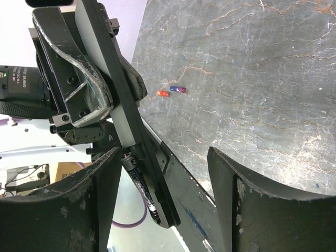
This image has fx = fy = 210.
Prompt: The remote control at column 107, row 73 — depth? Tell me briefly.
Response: It's roughly 4.8 in from the lens.

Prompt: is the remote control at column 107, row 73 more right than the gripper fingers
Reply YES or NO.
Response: NO.

